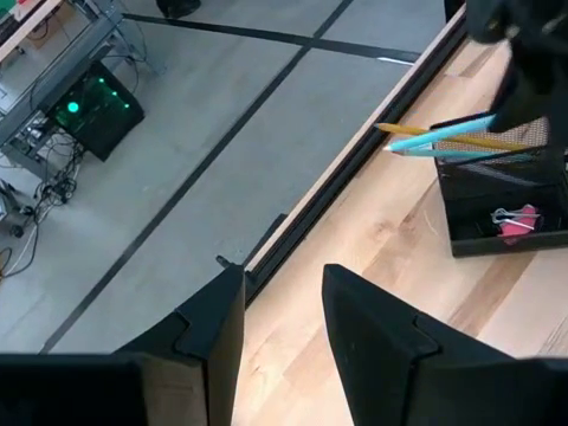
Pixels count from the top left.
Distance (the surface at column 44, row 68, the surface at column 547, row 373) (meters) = 2.92
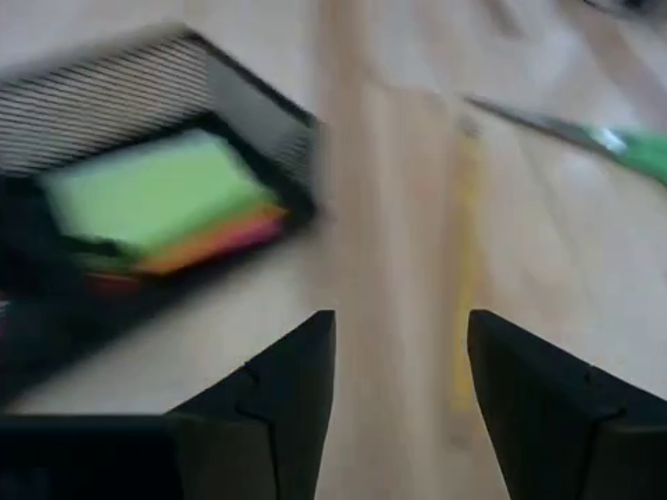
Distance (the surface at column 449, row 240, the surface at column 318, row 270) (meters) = 0.07
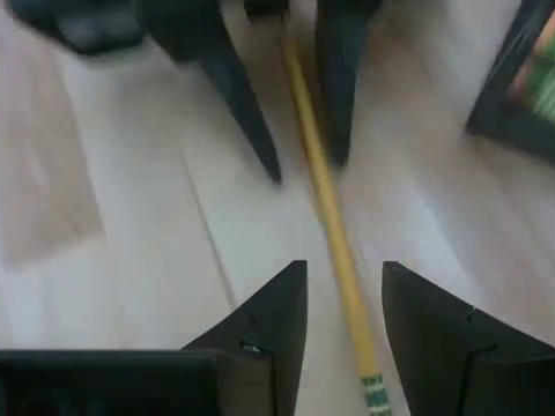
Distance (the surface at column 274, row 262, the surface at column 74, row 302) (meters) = 0.09
